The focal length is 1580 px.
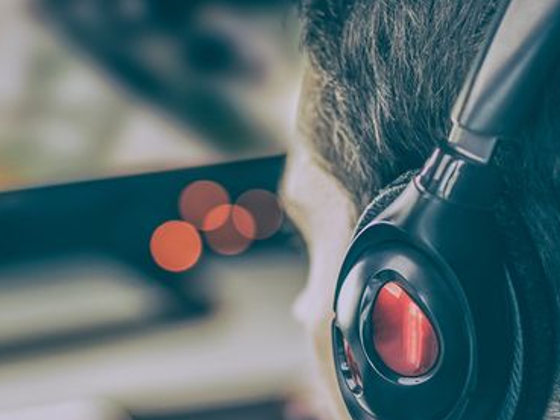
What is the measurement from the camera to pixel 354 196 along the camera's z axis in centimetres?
62

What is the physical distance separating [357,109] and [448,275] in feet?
0.31

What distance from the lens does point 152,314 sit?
1265 millimetres

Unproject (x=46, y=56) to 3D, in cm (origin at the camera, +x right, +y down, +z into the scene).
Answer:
(-17, -11, 113)

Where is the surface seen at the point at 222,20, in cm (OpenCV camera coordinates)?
(-4, -14, 120)

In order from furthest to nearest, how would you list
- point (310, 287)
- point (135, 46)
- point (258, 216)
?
point (258, 216) > point (135, 46) > point (310, 287)

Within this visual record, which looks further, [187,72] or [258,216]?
[258,216]

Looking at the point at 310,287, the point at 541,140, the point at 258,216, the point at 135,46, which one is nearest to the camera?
the point at 541,140

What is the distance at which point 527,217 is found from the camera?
0.55 meters

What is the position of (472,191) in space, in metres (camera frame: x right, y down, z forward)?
(0.06, -0.01, 0.53)

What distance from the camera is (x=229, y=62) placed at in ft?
3.99

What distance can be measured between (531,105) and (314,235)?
0.56ft

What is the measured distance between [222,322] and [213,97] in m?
0.19

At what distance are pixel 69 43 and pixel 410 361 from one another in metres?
0.63

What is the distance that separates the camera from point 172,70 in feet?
3.93

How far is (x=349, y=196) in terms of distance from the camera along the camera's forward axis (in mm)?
623

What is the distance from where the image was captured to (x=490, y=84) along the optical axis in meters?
0.51

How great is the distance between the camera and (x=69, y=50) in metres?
1.14

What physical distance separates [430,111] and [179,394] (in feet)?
2.08

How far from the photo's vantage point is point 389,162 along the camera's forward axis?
0.59 meters

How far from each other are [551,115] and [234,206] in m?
0.89

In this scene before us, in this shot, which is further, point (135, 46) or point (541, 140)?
point (135, 46)
